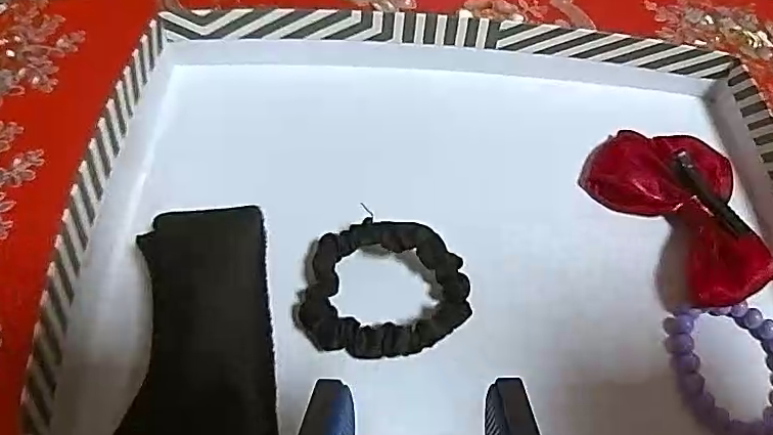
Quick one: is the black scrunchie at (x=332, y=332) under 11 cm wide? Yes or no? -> yes
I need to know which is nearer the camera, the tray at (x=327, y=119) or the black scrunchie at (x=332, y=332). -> the black scrunchie
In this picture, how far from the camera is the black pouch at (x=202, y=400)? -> approximately 19.1 cm
